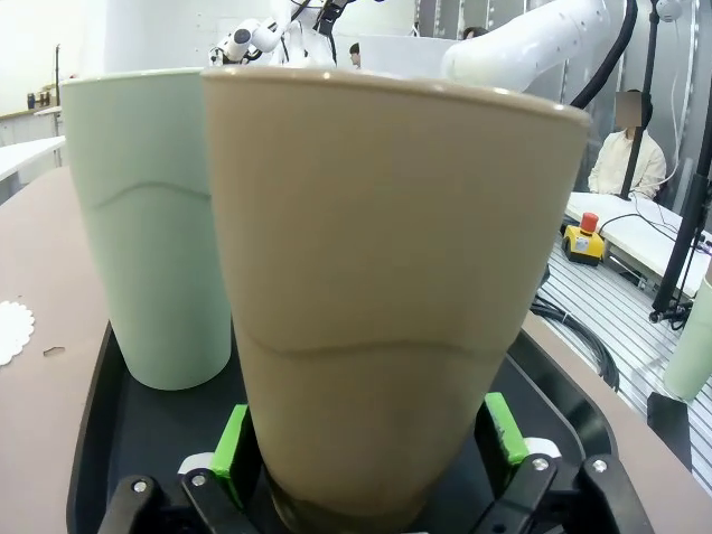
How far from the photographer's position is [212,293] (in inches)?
7.38

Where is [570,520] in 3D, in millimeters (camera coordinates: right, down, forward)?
(56, 66, 81)

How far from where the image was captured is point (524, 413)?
0.20 meters

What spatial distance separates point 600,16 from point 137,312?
2.630ft

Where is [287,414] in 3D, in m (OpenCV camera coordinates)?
(-0.015, 0.032, 0.083)

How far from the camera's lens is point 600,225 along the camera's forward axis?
0.81 metres

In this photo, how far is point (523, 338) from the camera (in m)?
0.25

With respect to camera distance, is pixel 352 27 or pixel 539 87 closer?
pixel 539 87

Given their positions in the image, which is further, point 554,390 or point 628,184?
point 628,184

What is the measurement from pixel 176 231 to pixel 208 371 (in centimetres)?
8.8

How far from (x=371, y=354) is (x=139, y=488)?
0.228ft

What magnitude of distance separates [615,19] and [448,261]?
3.34 m

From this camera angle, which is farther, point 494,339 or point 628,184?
point 628,184

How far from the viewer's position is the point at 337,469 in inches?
3.52

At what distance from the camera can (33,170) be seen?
274.7cm

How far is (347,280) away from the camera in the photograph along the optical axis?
6.2 cm

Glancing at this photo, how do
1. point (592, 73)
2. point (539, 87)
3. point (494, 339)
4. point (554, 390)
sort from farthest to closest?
point (539, 87), point (592, 73), point (554, 390), point (494, 339)

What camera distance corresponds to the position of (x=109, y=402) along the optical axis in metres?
0.17

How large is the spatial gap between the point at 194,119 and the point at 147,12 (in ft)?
16.50

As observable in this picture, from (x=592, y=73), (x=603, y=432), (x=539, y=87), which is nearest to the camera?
(x=603, y=432)

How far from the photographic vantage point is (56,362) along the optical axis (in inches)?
7.91

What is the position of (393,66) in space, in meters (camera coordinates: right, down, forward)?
(0.212, -1.126, 2.096)

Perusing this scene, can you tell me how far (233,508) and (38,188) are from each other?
2.199ft
